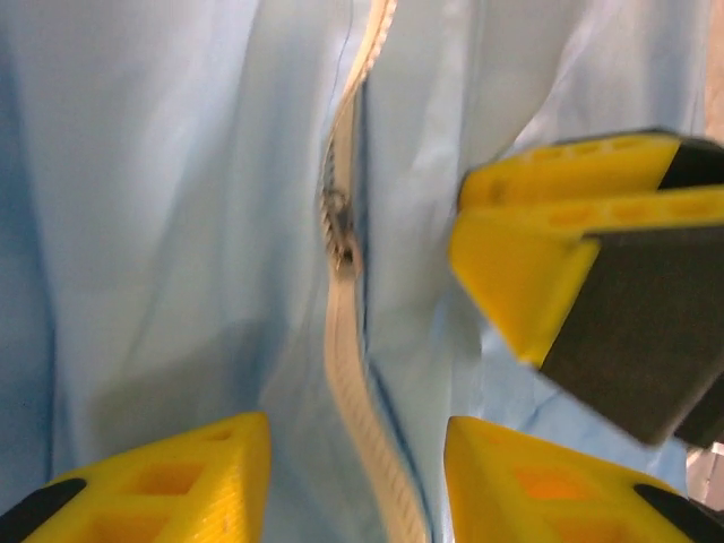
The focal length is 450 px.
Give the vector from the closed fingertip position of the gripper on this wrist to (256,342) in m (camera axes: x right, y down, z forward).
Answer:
(-0.024, -0.018, 0.013)

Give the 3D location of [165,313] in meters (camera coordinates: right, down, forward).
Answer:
(-0.039, 0.008, 0.093)

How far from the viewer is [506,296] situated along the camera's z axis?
0.354 feet

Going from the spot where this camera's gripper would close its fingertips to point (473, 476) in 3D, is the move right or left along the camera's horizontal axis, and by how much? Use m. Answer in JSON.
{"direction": "right", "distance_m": 0.019}

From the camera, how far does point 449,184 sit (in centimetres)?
13.1

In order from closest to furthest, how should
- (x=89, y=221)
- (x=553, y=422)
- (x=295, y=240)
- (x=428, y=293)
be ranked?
(x=89, y=221), (x=295, y=240), (x=428, y=293), (x=553, y=422)

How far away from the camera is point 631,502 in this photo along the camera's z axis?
2.38 inches

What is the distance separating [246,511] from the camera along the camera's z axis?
77 millimetres

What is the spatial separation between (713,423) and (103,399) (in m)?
0.13

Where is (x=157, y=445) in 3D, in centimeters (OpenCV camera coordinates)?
(-3.4, 2.9, 7.6)

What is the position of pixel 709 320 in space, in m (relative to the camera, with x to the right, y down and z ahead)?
(0.070, 0.009, 0.086)

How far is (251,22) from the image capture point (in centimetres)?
9.2

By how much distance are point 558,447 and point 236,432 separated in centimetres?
5.7

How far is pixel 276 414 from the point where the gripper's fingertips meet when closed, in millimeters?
27

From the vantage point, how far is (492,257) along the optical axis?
0.363 ft

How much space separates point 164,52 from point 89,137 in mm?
21

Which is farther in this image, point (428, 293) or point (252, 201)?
point (428, 293)

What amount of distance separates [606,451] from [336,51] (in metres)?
0.27

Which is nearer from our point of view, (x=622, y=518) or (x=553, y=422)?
(x=622, y=518)

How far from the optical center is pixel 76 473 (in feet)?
0.22

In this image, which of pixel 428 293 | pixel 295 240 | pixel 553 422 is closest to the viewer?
pixel 295 240

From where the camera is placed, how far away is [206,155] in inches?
3.62

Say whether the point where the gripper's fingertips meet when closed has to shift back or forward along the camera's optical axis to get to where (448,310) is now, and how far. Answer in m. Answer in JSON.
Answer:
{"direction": "forward", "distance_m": 0.052}

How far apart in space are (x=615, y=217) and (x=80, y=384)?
117mm

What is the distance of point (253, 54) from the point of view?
94 mm

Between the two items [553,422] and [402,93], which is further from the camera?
[553,422]
